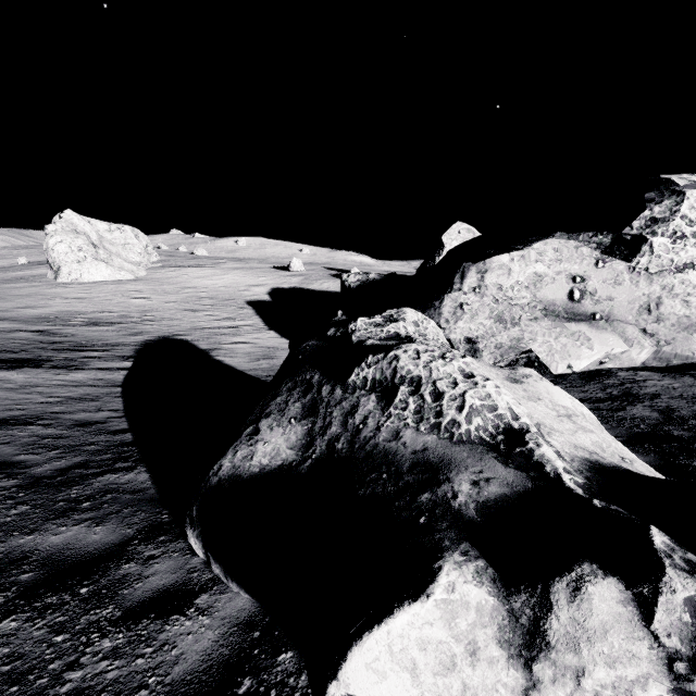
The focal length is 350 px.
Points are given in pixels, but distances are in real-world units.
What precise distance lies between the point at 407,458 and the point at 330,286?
3778 centimetres

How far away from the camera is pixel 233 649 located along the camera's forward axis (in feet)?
9.43

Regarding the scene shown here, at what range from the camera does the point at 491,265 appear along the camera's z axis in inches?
541

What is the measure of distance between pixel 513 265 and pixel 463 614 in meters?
13.7

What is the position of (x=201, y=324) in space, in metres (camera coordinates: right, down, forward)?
(-10.77, -1.72, 25.62)

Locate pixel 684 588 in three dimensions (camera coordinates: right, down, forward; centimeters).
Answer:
(153, 110, 158)

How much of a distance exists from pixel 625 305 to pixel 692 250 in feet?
8.03

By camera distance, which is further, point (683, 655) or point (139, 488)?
point (139, 488)

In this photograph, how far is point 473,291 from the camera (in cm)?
1410

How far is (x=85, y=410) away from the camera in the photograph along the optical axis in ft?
30.6

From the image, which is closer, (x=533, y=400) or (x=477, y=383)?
(x=477, y=383)

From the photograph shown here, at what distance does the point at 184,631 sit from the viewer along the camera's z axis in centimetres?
301

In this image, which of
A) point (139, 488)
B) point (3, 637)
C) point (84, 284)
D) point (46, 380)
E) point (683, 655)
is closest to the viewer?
point (683, 655)

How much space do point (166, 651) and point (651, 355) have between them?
15.4 meters

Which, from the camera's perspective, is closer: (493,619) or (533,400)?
(493,619)

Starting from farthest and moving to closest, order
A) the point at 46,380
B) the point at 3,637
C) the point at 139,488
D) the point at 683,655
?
the point at 46,380 → the point at 139,488 → the point at 3,637 → the point at 683,655

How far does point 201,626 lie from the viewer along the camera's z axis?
3.06 meters

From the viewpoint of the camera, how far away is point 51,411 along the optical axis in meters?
9.10

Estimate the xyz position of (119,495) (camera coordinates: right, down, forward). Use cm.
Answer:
(-338, 218, 514)

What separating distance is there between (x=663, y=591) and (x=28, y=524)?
244 inches

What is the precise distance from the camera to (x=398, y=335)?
482cm

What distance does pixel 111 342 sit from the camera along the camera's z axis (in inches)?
750

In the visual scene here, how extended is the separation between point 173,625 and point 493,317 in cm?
1335
